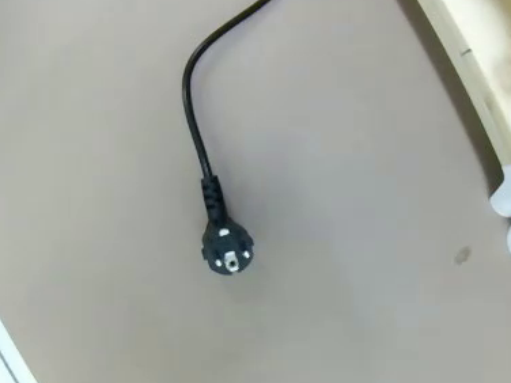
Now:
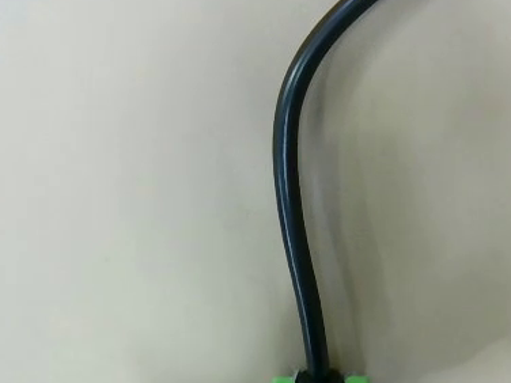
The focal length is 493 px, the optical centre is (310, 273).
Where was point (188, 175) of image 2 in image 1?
[176, 103]
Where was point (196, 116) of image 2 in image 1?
[176, 81]
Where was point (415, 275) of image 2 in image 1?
[270, 122]
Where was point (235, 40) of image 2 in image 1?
[187, 52]
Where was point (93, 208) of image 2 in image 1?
[136, 125]
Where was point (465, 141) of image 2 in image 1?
[275, 69]
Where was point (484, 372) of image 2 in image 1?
[313, 159]
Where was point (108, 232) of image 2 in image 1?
[143, 134]
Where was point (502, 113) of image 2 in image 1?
[287, 56]
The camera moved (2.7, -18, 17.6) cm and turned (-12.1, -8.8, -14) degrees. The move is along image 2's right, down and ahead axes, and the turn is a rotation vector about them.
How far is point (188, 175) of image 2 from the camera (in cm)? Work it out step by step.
Match in image 1: (176, 103)
Lens distortion: too large to triangulate
Depth ≈ 13.6 cm
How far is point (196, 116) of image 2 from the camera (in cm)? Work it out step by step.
Match in image 1: (176, 81)
Lens distortion: too large to triangulate
Depth ≈ 13.0 cm
